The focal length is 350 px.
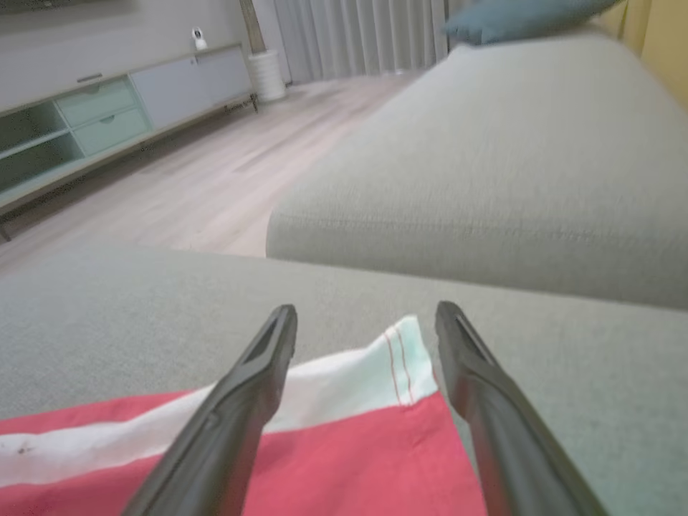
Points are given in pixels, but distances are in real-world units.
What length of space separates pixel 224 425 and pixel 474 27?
150.9 cm

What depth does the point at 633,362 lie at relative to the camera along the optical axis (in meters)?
0.153

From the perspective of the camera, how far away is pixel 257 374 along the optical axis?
0.080 metres

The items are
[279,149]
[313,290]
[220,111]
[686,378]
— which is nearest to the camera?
[686,378]

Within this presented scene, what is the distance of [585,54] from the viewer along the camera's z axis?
0.819 m

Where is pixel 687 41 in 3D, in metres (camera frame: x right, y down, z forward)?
(0.626, -0.399, 0.609)

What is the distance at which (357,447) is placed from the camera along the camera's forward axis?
0.428ft

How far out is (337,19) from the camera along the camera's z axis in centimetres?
339.8

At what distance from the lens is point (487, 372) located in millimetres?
78

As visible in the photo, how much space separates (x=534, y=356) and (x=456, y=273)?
20.5 centimetres

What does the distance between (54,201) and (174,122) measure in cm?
83.1

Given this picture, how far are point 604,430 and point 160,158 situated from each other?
8.658 feet

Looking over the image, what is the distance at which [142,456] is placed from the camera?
5.33 inches

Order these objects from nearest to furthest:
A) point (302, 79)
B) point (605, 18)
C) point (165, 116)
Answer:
1. point (605, 18)
2. point (165, 116)
3. point (302, 79)

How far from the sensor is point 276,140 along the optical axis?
213.6 cm

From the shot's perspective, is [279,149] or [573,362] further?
[279,149]

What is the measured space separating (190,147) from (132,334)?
244.5 cm

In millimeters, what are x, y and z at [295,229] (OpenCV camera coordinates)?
(-62, -36, 466)

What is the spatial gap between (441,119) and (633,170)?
0.938ft

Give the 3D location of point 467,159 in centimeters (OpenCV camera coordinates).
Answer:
(14.9, -11.8, 42.7)

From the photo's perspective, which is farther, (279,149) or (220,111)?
(220,111)

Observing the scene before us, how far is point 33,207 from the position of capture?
79.52 inches

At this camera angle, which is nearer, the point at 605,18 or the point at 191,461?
the point at 191,461
